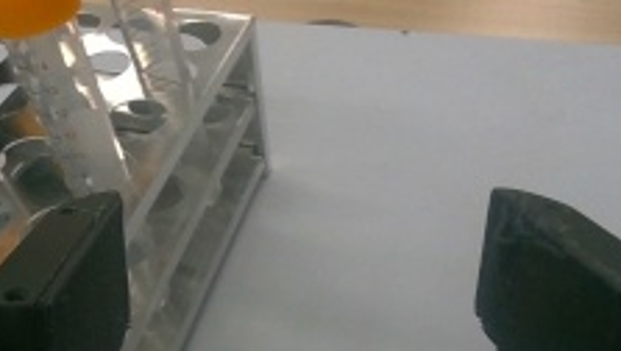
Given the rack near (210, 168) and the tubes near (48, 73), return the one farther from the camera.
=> The rack, it's more distant.
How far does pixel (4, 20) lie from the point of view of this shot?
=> It's 12.6cm away.
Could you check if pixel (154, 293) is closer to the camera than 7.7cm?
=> Nope
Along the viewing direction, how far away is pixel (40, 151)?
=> Roughly 16.8cm from the viewpoint.
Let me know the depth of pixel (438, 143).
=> Pixel (438, 143) sits about 28.1cm away.
